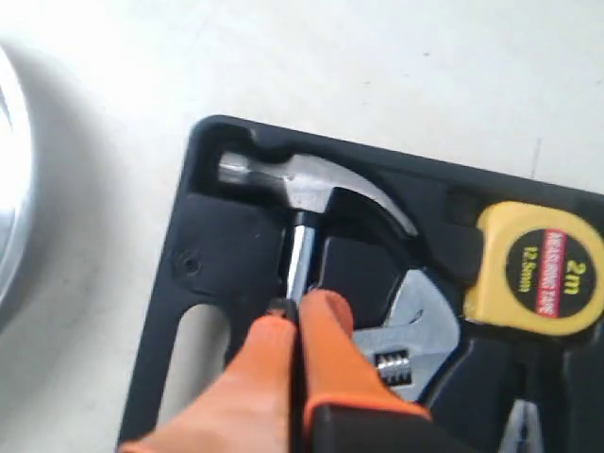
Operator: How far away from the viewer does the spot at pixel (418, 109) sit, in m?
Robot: Somewhere near 0.243 m.
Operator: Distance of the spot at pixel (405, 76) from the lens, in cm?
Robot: The camera is 24.6 cm from the spot at pixel (405, 76).
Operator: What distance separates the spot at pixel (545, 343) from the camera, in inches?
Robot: I'd say 8.4 in.
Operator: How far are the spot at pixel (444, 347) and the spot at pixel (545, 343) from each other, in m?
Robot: About 0.048 m, straight-line.
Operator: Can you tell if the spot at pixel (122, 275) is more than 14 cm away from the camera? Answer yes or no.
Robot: Yes
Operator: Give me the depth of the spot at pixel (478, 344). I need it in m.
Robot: Roughly 0.211 m.
